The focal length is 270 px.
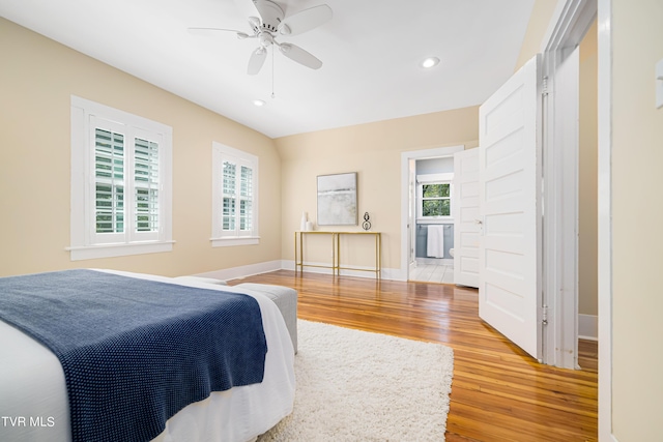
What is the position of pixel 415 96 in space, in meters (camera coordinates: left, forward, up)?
(-1.14, 3.62, 1.68)

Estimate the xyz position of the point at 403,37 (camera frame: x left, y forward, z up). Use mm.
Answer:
(-668, 2482, 1702)

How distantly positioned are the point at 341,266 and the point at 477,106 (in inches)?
135

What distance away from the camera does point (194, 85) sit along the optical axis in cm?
342

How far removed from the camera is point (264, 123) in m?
4.72

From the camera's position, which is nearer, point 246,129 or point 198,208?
point 198,208

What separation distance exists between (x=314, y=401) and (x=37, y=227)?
298 cm

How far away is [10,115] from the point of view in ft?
7.63

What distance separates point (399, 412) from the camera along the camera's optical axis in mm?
1324

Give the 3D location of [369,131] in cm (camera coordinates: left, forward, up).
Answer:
(-66, 465, 155)

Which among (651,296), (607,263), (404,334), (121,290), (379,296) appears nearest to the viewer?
(651,296)

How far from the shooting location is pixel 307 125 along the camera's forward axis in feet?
15.6

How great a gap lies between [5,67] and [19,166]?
84 centimetres

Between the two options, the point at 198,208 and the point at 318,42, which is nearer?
the point at 318,42

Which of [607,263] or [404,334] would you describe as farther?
[404,334]

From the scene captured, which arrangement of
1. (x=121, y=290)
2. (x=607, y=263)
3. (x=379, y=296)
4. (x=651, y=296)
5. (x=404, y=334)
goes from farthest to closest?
(x=379, y=296), (x=404, y=334), (x=121, y=290), (x=607, y=263), (x=651, y=296)

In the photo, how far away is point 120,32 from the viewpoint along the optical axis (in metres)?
2.47

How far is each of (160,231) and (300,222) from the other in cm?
264

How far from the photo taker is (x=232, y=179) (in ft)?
15.3

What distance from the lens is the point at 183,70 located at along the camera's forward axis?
3.09 m

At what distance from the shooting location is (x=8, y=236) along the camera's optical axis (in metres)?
2.31

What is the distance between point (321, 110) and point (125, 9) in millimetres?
2437

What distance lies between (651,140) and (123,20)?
137 inches
